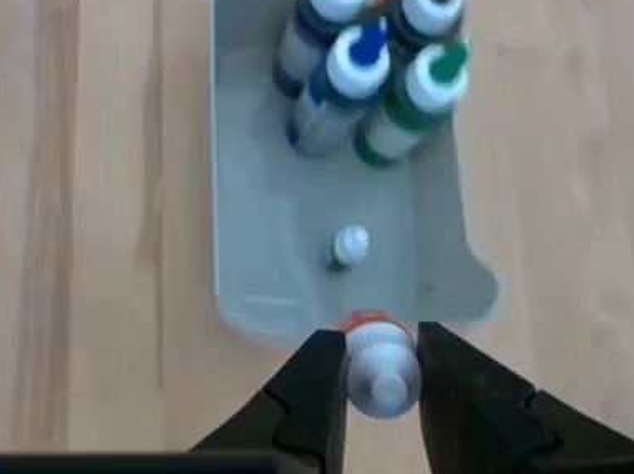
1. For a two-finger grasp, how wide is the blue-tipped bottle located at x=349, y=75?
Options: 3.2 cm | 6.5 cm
3.2 cm
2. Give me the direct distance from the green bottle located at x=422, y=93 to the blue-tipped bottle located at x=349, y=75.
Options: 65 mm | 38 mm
38 mm
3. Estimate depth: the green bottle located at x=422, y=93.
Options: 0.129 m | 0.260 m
0.260 m
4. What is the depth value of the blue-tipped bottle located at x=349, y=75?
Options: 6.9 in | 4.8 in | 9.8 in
9.8 in
